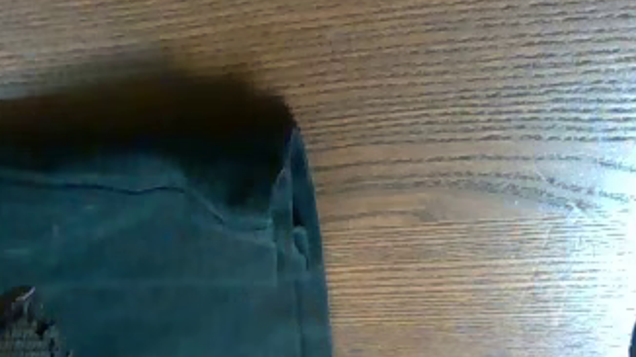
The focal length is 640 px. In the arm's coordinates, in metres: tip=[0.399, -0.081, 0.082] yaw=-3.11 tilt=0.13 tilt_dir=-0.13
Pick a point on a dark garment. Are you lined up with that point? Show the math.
Dark garment: pixel (159, 237)
Spot straight below the gripper: (384, 86)
Offset right in the picture ≈ -0.073 m
Offset up in the picture ≈ -0.058 m
Picture right, in the arm's axes = (cos(yaw), sin(yaw)) = (cos(-3.11), sin(-3.11)) = (-1.000, -0.032)
Picture up, in the arm's axes = (-sin(yaw), cos(yaw)) = (0.032, -1.000)
Move = offset right · picture right + offset up · picture up = -0.073 · (-1.000, -0.032) + (-0.058) · (0.032, -1.000) = (0.071, 0.060) m
Goal = tip + move = (0.399, -0.081) + (0.071, 0.060) = (0.470, -0.021) m
Distance to move = √(0.071² + 0.060²) = 0.093 m
Lined up (within 0.02 m)? 0.093 ≥ 0.02, so no
